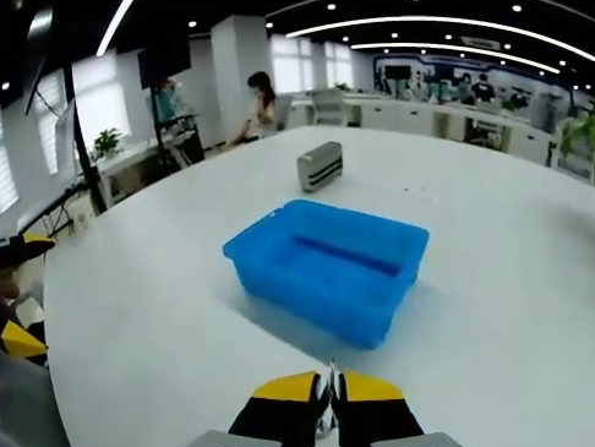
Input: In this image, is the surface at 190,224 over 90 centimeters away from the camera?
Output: no
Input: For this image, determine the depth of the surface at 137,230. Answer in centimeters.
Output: Depth: 43.7 centimeters.
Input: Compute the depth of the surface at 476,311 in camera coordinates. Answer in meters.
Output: The surface at 476,311 sits about 0.191 meters away.
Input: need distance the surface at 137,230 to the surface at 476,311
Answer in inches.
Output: Around 21.4 inches.
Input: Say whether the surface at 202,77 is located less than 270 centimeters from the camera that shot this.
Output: no
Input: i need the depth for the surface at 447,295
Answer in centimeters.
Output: I'd say 21.6 centimeters.
